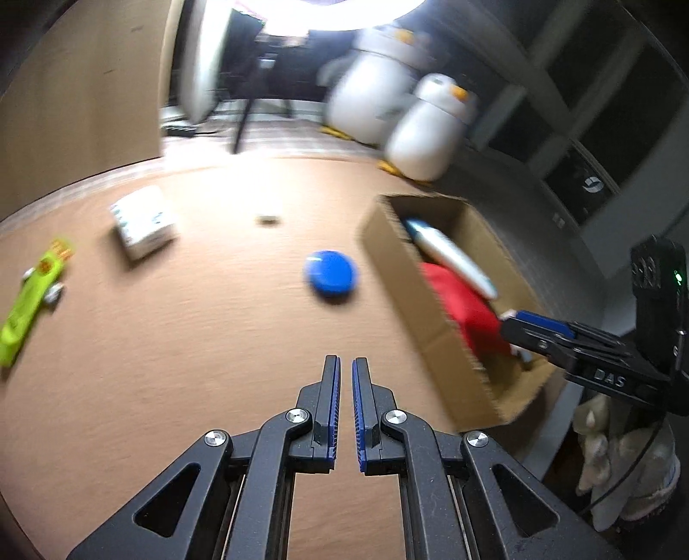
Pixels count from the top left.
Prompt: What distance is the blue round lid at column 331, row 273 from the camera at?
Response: about 26.1 cm

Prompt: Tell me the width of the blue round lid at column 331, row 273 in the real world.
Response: about 5.2 cm

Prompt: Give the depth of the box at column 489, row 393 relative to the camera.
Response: about 18.5 cm

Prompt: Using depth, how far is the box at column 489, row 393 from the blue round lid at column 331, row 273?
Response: about 18.5 cm

